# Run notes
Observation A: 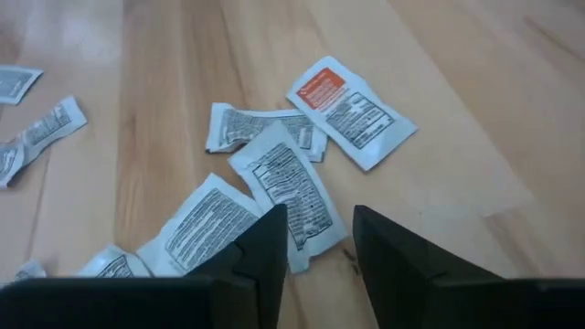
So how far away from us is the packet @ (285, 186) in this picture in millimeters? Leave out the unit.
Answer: 131
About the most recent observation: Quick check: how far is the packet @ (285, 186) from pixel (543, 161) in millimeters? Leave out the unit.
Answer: 103
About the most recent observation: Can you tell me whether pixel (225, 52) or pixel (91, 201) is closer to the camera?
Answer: pixel (91, 201)
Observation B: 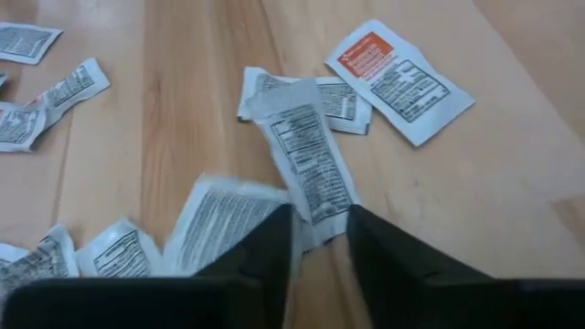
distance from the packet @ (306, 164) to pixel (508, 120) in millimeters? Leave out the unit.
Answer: 80
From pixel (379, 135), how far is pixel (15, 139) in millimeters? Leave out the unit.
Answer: 191
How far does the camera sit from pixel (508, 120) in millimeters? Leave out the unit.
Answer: 114
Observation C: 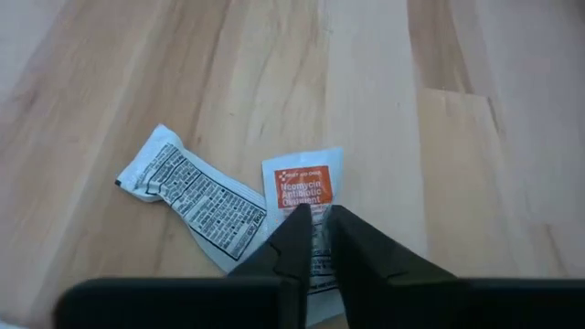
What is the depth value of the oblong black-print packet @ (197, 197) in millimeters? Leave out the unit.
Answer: 109
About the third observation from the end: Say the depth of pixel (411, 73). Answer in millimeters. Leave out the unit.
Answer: 148
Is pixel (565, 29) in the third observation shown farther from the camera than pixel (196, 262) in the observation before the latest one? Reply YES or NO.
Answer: YES
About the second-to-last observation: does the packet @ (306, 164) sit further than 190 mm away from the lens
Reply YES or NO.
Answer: NO
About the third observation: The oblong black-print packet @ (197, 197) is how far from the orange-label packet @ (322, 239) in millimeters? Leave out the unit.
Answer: 47
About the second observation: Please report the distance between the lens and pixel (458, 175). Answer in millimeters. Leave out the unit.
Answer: 110
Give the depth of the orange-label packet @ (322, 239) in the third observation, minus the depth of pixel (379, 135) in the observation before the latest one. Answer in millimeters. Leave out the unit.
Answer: -21
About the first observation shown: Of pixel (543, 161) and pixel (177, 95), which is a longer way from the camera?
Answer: pixel (177, 95)
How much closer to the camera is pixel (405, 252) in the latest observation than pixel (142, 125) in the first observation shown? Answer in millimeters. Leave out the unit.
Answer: 99
